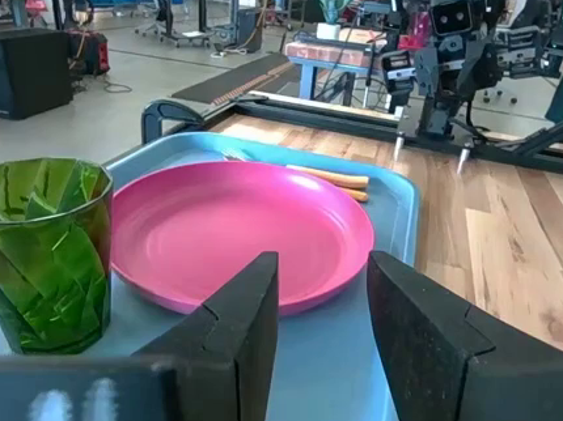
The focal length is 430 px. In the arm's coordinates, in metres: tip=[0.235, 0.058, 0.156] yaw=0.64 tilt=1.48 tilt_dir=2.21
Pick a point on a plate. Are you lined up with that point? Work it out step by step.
Plate: pixel (241, 228)
Going straight down, the gripper lands: below the image
Offset right in the image ≈ -0.049 m
Offset up in the image ≈ 0.287 m
Image right, in the arm's axes = (cos(yaw), sin(yaw)) = (cos(0.64), sin(0.64)) = (0.802, 0.597)
Image up, in the arm's axes = (-sin(yaw), cos(yaw)) = (-0.597, 0.802)
Move = offset right × image right + offset up × image up = -0.049 × (0.802, 0.597) + 0.287 × (-0.597, 0.802) = (-0.211, 0.201) m
Goal = tip + move = (0.235, 0.058) + (-0.211, 0.201) = (0.024, 0.259) m
Length of the move = √((-0.211)² + 0.201²) = 0.291 m
Lined up (within 0.02 m)? 0.291 ≥ 0.02, so no
